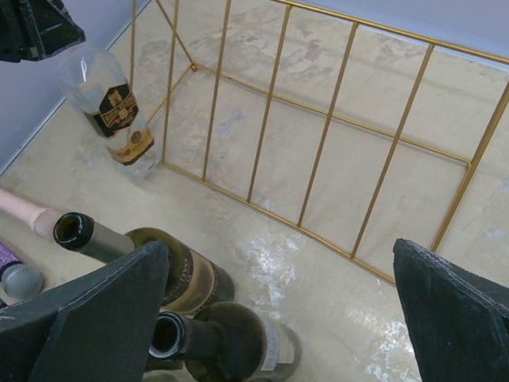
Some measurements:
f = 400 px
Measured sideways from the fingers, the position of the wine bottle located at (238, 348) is 0.03 meters to the left.
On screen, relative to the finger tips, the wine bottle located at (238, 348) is lower.
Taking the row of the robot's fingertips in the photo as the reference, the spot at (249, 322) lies below it.
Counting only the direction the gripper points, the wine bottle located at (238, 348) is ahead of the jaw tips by 0.05 meters.
